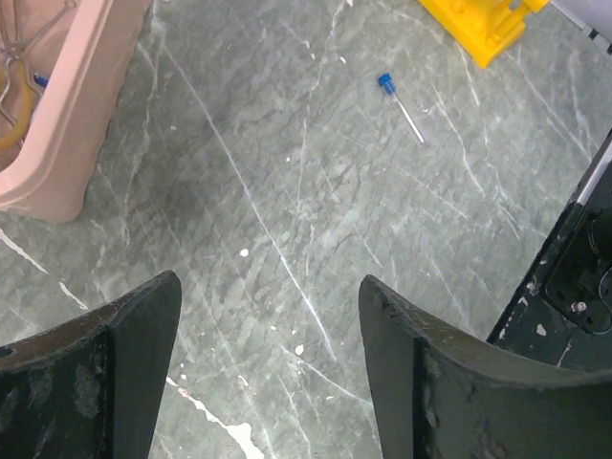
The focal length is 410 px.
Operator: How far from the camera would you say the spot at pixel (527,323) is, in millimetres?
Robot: 403
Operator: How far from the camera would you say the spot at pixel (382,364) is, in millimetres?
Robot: 113
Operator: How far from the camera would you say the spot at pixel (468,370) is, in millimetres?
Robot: 66
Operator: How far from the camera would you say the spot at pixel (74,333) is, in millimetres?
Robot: 86
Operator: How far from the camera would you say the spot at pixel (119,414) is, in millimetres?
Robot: 92
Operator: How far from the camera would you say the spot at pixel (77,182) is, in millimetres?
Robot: 299
